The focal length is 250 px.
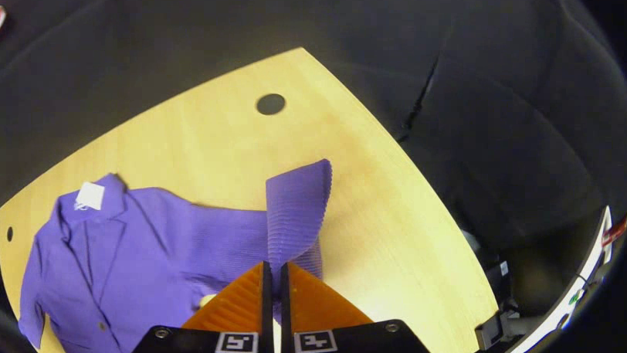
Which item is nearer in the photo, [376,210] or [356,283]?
[356,283]

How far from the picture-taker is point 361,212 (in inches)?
12.46

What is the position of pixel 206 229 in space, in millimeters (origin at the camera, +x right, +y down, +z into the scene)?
(-142, 83, 308)

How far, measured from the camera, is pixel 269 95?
0.43 m

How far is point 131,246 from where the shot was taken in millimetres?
283

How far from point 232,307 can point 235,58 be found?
0.48 meters

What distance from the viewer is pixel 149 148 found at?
382mm

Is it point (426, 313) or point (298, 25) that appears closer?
point (426, 313)

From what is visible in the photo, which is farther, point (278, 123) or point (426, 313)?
point (278, 123)

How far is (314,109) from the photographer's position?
409 millimetres

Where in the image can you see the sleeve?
(296, 209)

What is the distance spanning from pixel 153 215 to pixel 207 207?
90mm

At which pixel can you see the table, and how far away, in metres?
[204, 140], 0.385 metres

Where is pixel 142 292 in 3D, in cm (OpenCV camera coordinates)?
(-22.0, 18.7, 24.3)

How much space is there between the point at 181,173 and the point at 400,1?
22.21 inches

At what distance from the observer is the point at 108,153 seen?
0.38 meters

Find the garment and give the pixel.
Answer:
(134, 256)

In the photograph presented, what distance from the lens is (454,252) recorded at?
0.28 m

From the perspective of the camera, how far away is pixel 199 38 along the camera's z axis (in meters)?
0.32

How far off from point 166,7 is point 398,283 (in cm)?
52.1
